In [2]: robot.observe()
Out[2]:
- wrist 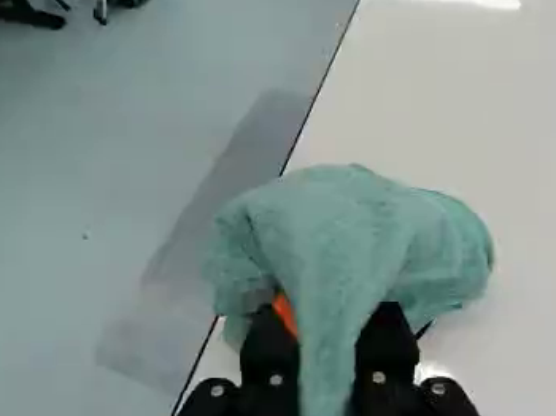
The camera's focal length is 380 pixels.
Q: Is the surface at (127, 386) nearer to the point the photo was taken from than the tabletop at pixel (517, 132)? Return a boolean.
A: False
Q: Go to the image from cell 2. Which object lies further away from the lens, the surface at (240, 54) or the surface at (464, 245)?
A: The surface at (240, 54)
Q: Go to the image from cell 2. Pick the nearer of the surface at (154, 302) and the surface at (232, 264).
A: The surface at (232, 264)
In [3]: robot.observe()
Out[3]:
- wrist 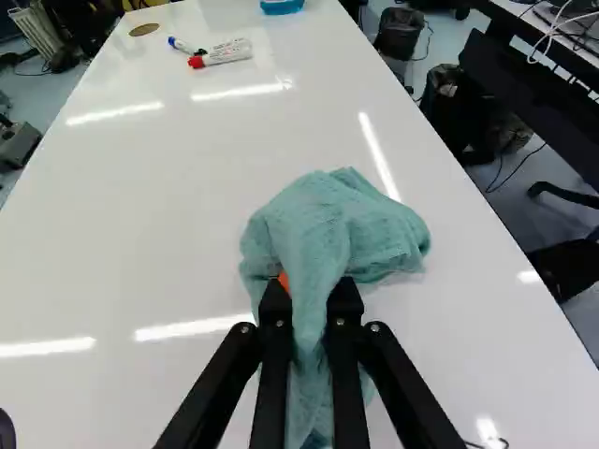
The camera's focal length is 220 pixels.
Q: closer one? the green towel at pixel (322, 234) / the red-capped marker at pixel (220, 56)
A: The green towel
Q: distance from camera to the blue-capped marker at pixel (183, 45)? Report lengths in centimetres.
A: 46.2 centimetres
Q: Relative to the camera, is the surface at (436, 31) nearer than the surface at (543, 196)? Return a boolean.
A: False
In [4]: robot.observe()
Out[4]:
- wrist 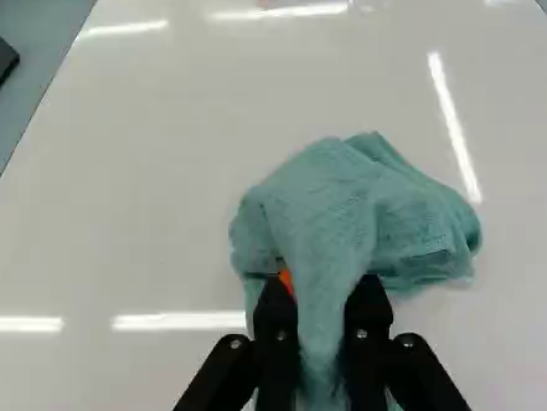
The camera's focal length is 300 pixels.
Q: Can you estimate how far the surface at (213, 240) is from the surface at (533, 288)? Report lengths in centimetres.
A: 23.5 centimetres
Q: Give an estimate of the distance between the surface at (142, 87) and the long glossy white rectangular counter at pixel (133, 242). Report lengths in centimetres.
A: 19.6 centimetres
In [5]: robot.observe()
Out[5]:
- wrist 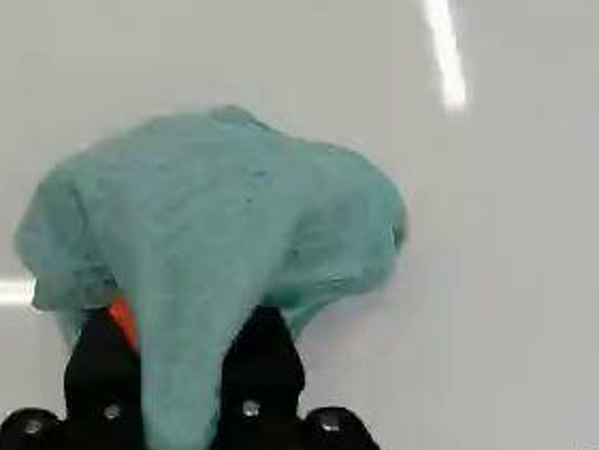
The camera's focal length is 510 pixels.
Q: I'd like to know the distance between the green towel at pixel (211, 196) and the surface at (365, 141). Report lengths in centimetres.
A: 16.7 centimetres
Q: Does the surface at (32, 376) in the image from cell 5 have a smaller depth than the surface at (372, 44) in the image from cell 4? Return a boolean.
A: True
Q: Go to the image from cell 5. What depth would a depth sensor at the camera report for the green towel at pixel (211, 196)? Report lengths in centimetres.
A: 15.6 centimetres
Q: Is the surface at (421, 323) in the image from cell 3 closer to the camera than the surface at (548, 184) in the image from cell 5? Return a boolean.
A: True
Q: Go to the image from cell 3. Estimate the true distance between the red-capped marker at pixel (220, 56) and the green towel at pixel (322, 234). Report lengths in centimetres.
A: 46.7 centimetres
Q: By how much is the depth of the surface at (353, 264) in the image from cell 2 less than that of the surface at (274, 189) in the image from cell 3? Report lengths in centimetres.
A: 12.1 centimetres
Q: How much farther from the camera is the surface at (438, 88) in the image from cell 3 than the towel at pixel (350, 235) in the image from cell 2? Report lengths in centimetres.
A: 86.7 centimetres
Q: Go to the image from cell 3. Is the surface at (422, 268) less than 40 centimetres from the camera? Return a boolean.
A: True
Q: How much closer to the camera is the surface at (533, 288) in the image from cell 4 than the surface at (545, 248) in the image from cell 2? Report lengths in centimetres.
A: 7.3 centimetres
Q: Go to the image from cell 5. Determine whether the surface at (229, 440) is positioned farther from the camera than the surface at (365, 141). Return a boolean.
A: False
